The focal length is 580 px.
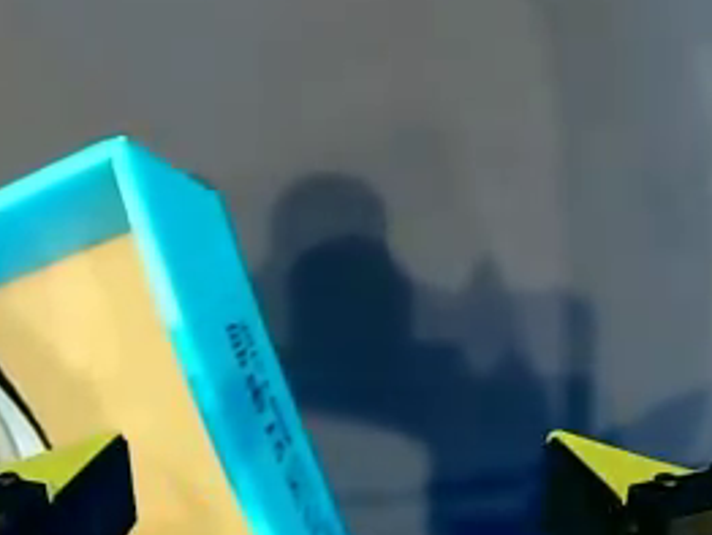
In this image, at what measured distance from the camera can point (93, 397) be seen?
1.086ft

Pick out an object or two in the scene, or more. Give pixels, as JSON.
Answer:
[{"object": "box wall", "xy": [294, 498]}]

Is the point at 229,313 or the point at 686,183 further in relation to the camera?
the point at 686,183

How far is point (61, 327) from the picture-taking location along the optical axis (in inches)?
13.02

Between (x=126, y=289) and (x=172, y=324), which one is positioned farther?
(x=126, y=289)

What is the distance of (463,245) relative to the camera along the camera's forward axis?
339mm

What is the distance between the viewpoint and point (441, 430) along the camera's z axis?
1.109ft

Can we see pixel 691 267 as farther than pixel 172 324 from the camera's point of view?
Yes

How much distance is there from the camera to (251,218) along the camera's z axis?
0.34 metres

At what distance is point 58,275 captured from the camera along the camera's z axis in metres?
0.33

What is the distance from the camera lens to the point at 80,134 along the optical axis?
336mm

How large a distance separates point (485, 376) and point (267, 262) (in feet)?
0.48

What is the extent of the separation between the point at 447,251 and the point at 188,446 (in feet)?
0.65

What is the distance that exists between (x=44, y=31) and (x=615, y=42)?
1.304 ft

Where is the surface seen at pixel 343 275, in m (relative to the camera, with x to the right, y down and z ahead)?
(-0.007, 0.005, 0.338)

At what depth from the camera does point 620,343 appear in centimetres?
34.0

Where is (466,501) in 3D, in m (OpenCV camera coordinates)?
(0.070, 0.148, 0.338)

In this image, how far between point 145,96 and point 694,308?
0.39 metres
